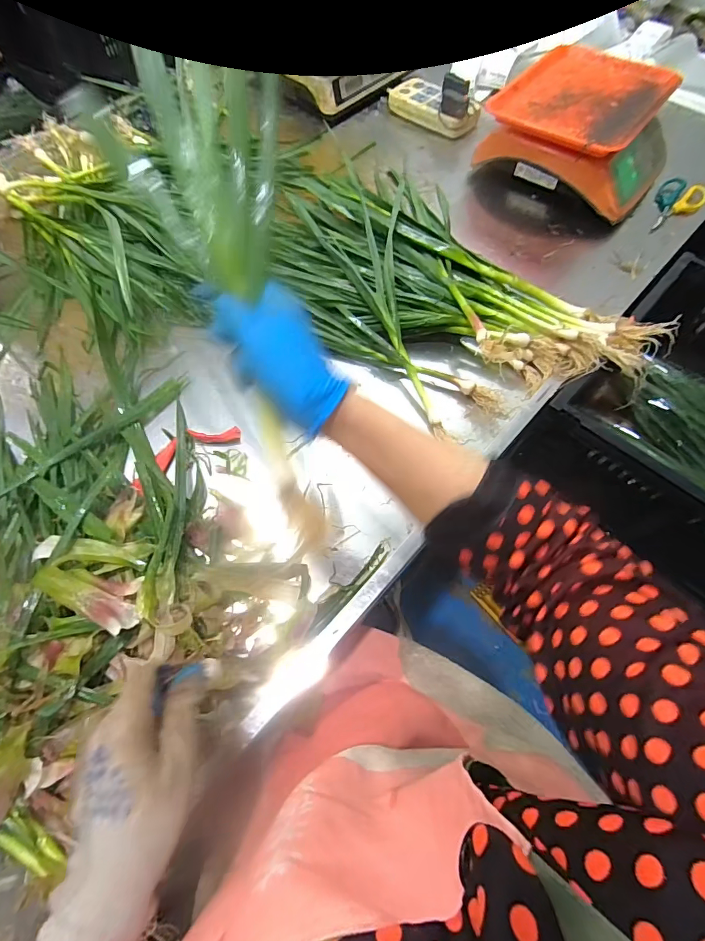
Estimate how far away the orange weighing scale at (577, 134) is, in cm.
76.5
